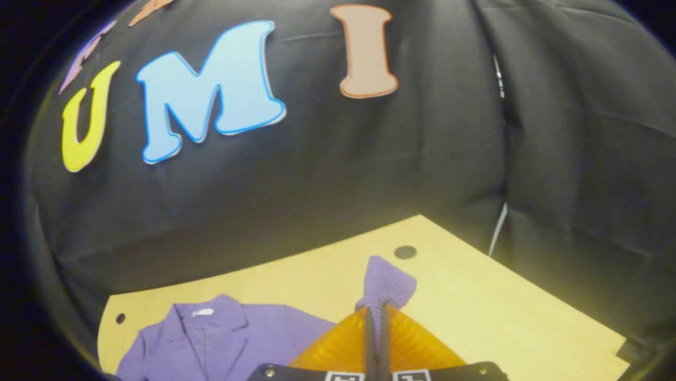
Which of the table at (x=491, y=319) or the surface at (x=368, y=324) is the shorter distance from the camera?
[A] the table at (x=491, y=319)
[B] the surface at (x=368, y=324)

B

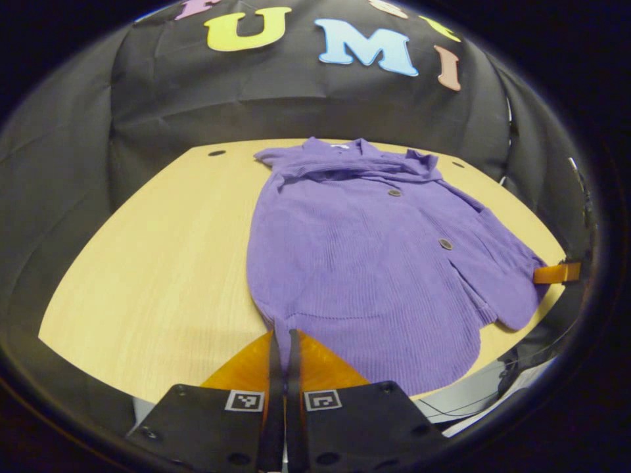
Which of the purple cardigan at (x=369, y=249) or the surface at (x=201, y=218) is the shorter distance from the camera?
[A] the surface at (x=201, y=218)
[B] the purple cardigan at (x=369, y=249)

B

